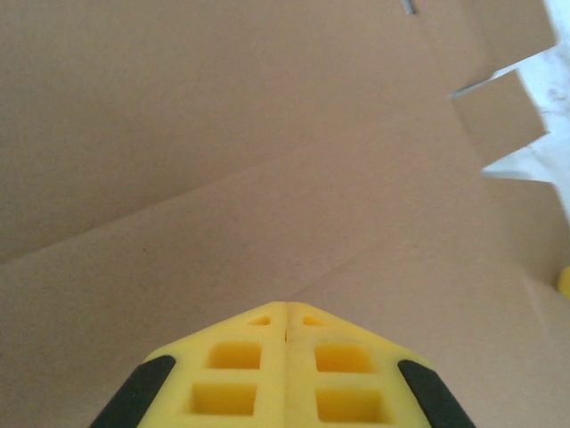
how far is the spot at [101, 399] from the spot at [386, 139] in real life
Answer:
Just about 162mm.
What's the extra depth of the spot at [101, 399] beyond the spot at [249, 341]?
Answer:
That's about 37mm.
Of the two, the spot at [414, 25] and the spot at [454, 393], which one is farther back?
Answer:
My answer is the spot at [414, 25].
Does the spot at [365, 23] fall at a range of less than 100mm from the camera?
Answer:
no
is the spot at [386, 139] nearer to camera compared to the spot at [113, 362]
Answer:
no
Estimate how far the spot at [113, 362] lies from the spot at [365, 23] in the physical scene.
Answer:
Close to 194mm.
